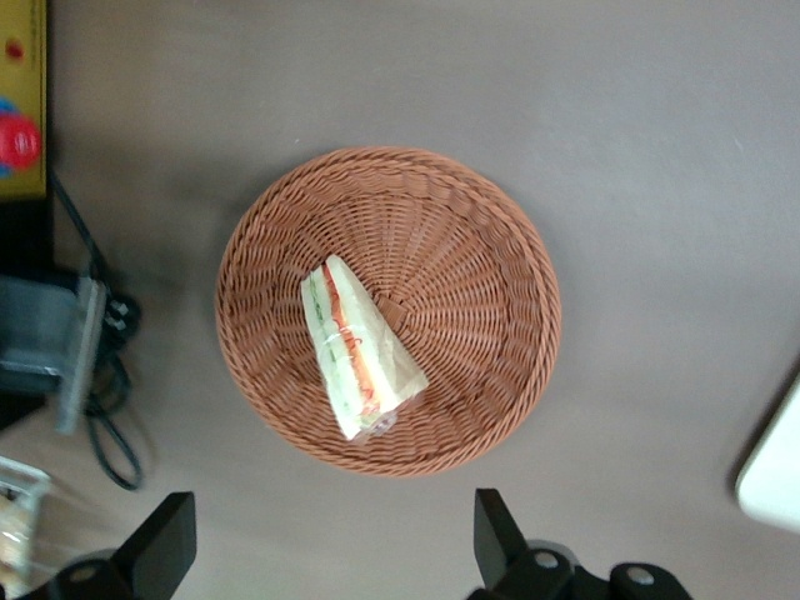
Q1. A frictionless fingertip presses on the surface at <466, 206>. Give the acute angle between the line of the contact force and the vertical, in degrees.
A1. 62 degrees.

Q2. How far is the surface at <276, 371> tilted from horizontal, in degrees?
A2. 57 degrees.

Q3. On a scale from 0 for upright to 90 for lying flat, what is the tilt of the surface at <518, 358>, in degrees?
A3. 26 degrees.

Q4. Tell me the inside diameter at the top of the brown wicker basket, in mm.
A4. 273 millimeters.

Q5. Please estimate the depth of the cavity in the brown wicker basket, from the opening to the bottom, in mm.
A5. 43 millimeters.

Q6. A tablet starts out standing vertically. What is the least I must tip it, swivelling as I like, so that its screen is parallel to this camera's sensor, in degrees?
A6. 73 degrees.

